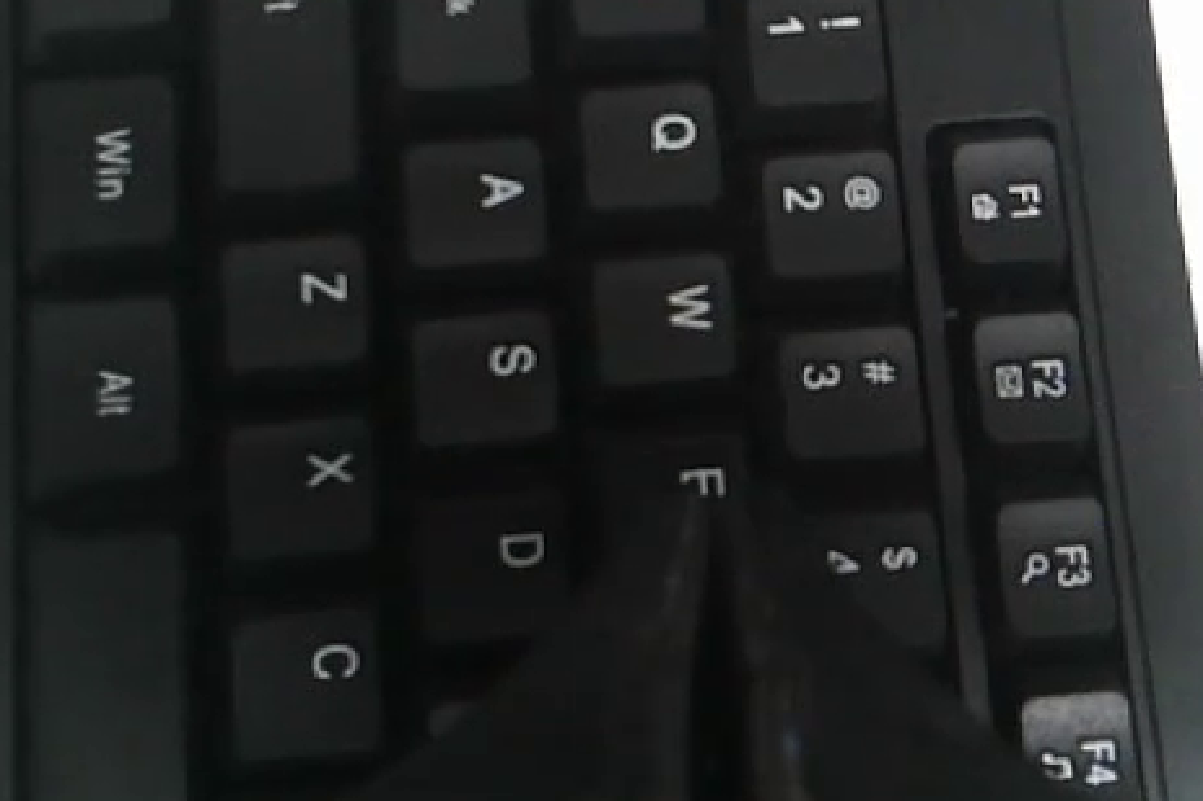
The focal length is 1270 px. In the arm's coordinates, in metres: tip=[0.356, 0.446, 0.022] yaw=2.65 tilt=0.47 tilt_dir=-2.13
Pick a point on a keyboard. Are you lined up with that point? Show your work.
Keyboard: at (335, 234)
Spot straight below the gripper: (707, 630)
Offset right in the image: about -0.040 m
Offset up in the image: about 0.040 m
Image right, in the arm's axes = (cos(yaw), sin(yaw)) = (cos(2.65), sin(2.65)) = (-0.882, 0.472)
Image up, in the arm's axes = (-sin(yaw), cos(yaw)) = (-0.472, -0.882)
Move = offset right * image right + offset up * image up = -0.040 * (-0.882, 0.472) + 0.040 * (-0.472, -0.882) = (0.016, -0.054) m
New position = tip + move = (0.356, 0.446) + (0.016, -0.054) = (0.372, 0.392) m
Length of the move = sqrt(0.016^2 + (-0.054)^2) = 0.056 m
Lined up (within 0.02 m)? 0.056 >= 0.02, so no
